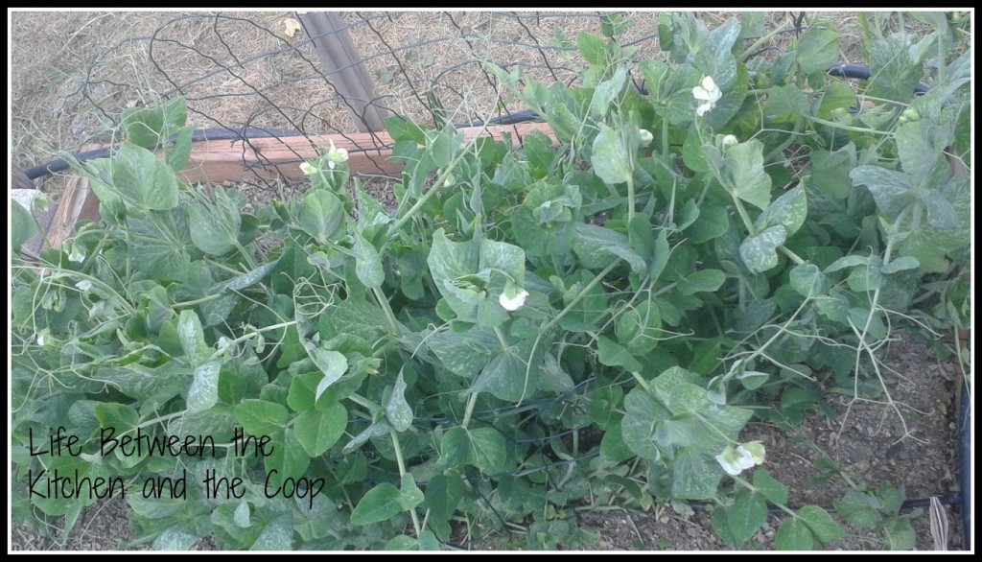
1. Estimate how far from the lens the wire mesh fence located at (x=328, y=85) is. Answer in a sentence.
In this image, the depth of the wire mesh fence located at (x=328, y=85) is roughly 160.9 cm.
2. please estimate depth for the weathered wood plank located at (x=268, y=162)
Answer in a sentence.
The range from the camera to the weathered wood plank located at (x=268, y=162) is 143.3 cm.
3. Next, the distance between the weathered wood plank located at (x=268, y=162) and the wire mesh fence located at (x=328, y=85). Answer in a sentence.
The distance of the weathered wood plank located at (x=268, y=162) from the wire mesh fence located at (x=328, y=85) is about 23.7 cm.
